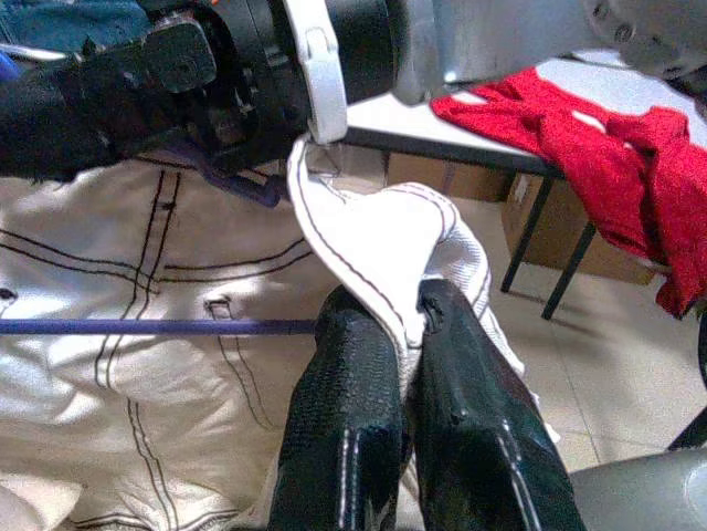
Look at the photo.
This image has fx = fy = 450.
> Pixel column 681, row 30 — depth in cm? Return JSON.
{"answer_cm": 14.6}
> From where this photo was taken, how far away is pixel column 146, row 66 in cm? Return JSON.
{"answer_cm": 13.9}
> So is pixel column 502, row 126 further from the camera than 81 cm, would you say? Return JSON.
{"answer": false}
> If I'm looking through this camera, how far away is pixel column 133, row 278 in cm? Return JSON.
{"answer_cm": 20.9}
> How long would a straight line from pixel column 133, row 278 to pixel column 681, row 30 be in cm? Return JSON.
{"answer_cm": 23.6}
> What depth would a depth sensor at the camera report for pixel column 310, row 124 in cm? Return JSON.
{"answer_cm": 15.6}
